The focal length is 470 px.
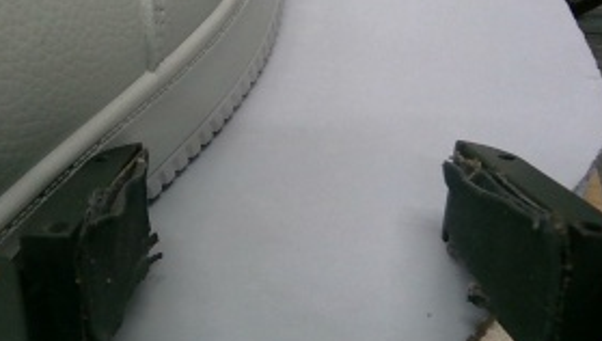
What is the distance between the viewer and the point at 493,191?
8.2cm

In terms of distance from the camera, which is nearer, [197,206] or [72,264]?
[72,264]

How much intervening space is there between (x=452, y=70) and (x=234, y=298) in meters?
0.093

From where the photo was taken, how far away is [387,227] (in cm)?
11.2

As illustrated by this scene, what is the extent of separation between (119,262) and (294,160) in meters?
0.061

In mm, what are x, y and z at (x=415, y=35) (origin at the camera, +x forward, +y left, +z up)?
(154, -37, 44)

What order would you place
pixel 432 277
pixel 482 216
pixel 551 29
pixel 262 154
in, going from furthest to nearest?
1. pixel 551 29
2. pixel 262 154
3. pixel 432 277
4. pixel 482 216

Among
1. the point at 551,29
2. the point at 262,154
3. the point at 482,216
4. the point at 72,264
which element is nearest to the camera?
the point at 72,264

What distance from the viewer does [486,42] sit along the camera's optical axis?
15.1 centimetres

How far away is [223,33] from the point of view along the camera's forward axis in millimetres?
121

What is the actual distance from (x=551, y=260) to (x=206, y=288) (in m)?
0.066

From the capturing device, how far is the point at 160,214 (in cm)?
11.4

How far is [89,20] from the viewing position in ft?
0.272

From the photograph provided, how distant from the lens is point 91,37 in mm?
84

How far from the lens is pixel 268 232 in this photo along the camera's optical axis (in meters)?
0.111

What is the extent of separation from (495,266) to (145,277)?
0.232 ft

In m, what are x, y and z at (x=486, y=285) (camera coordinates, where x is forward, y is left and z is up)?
(0.083, -0.031, -0.019)

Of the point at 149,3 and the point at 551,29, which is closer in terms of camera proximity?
the point at 149,3

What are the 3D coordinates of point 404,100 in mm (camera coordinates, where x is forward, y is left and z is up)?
(137, -29, 20)

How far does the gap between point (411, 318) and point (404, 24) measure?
0.323ft

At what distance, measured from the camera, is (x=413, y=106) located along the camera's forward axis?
0.135 meters

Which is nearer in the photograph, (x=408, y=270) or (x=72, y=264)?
(x=72, y=264)

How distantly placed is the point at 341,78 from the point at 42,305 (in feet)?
0.345
